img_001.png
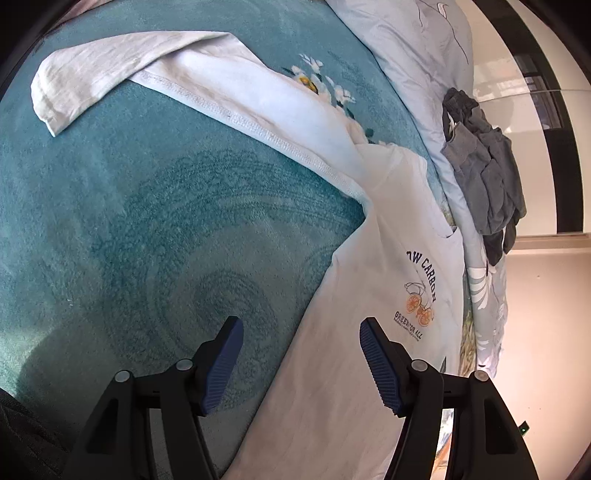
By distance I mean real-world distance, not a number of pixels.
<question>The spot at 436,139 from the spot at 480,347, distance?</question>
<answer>Approx. 0.662 m</answer>
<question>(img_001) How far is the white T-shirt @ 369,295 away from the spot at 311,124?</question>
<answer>Approx. 0.164 m</answer>
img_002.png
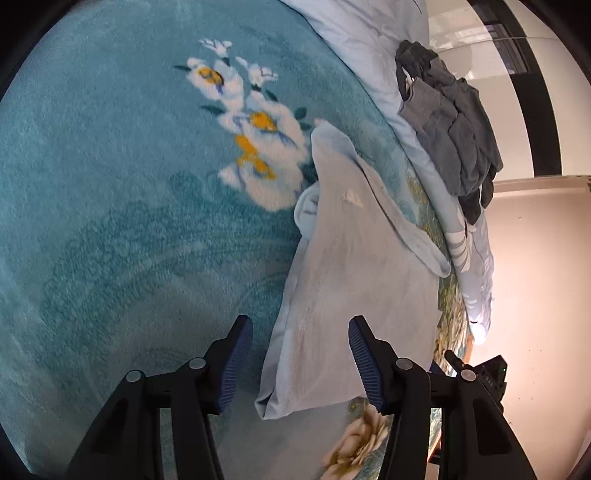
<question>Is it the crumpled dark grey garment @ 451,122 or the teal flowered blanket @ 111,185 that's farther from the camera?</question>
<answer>The crumpled dark grey garment</answer>
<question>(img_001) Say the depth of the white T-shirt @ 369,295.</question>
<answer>Approx. 0.209 m</answer>
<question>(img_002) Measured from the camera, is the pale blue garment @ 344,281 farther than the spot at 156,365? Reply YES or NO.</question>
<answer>YES</answer>
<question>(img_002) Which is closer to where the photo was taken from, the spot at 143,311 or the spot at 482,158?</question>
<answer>The spot at 143,311</answer>
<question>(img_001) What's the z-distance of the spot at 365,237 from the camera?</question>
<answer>Approx. 0.203 m</answer>
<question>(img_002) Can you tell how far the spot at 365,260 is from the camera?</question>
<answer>Approx. 0.215 m</answer>
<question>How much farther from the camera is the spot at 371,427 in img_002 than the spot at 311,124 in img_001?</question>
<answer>0.081 m</answer>
